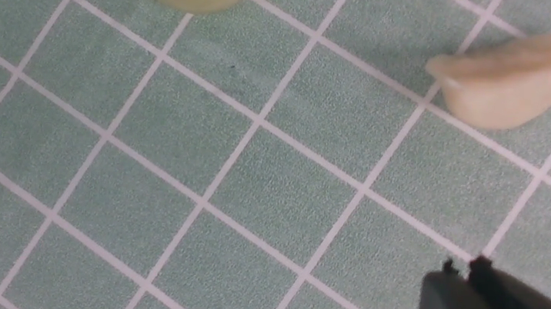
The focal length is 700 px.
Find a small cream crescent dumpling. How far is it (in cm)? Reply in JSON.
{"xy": [503, 81], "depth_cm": 23.9}
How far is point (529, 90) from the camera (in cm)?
24.2
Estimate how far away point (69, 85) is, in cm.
29.5
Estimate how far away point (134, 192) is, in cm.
28.5
